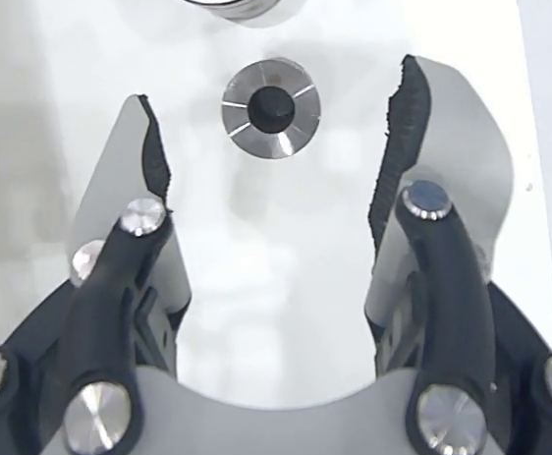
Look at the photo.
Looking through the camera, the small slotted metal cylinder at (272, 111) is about 18 centimetres away.
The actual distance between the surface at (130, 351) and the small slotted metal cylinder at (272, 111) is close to 12 centimetres.
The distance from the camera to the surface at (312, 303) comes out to 26 centimetres.
